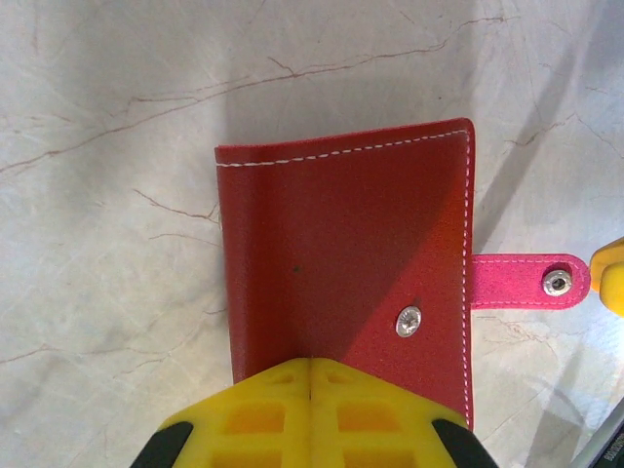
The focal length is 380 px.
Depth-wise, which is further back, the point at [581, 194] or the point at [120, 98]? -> point at [581, 194]
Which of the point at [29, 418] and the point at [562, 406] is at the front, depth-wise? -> point at [29, 418]
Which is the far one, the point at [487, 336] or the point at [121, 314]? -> point at [487, 336]
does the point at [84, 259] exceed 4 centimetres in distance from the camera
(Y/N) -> Y
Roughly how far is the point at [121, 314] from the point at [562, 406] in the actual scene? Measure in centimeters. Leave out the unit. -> 28.6
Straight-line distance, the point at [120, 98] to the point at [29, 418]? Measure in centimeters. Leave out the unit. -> 6.1
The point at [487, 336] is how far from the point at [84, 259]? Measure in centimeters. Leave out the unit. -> 16.5
